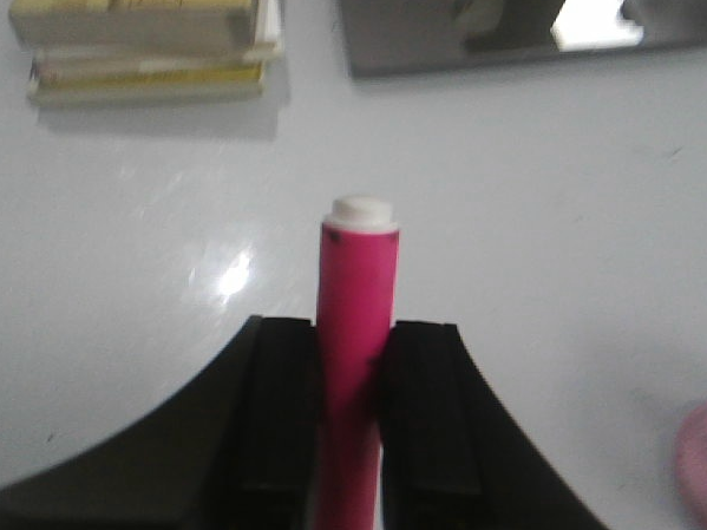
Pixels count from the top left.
How far off is the surface at (662, 122) from whoever took this picture? -> Approximately 0.408 m.
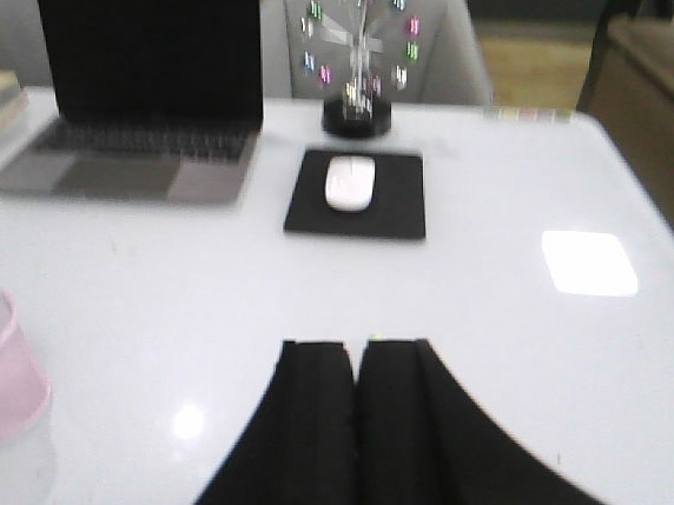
How far off is the surface at (258, 270) from whoever took this picture? -> Approximately 0.611 m.
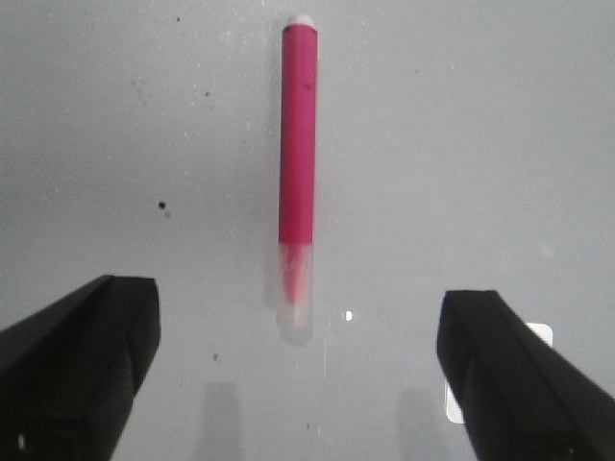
How far off is the surface at (36, 305) from whoever took this picture? -> Approximately 0.218 m.
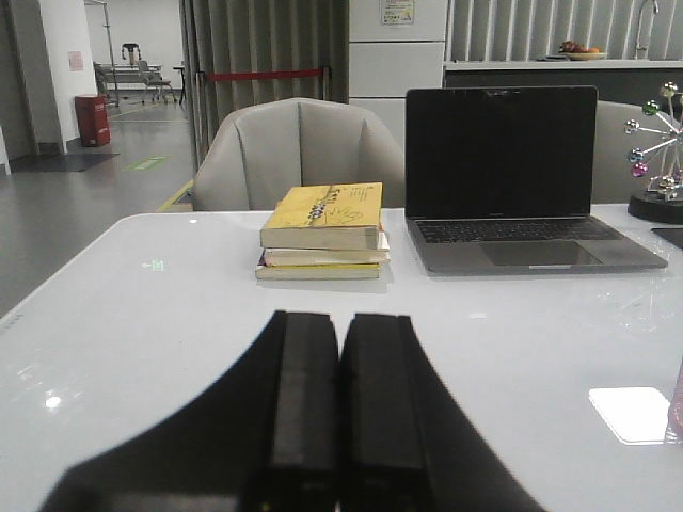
How far off is the surface at (260, 416) from whoever took this picture? -> Approximately 0.078 m.
